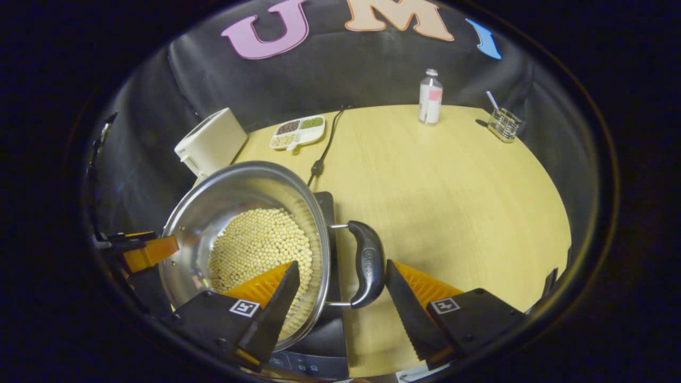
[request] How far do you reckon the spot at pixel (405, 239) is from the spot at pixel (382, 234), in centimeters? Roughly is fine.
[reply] It's about 3 cm.
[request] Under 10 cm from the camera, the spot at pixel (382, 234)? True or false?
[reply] False.
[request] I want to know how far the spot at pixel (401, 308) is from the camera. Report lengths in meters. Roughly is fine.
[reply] The depth is 0.09 m.
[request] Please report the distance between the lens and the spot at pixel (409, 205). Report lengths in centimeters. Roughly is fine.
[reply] It's roughly 24 cm from the lens.
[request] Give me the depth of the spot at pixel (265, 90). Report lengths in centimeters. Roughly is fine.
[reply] Depth: 45 cm.
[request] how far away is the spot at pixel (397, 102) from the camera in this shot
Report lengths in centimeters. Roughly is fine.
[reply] The camera is 51 cm from the spot at pixel (397, 102).
